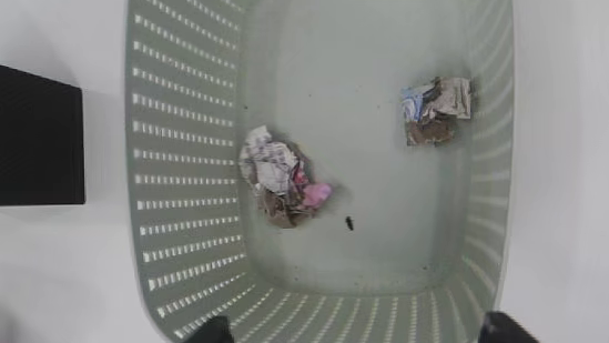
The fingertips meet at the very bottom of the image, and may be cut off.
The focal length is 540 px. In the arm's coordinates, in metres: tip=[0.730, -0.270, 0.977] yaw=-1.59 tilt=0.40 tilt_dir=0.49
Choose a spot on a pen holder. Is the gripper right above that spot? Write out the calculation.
Pen holder: pixel (39, 135)
Where the gripper would land: (413, 234)
Offset right in the picture ≈ -0.204 m
Offset up in the picture ≈ 0.054 m
Picture right, in the arm's axes = (cos(yaw), sin(yaw)) = (cos(-1.59), sin(-1.59)) = (-0.019, -1.000)
Picture up, in the arm's axes = (-sin(yaw), cos(yaw)) = (1.000, -0.019)
Move = offset right × picture right + offset up × picture up = -0.204 × (-0.019, -1.000) + 0.054 × (1.000, -0.019) = (0.058, 0.203) m
Goal = tip + move = (0.730, -0.270) + (0.058, 0.203) = (0.788, -0.067) m
Length of the move = √(0.058² + 0.203²) = 0.211 m
Lined up (within 0.02 m)? 0.211 ≥ 0.02, so no
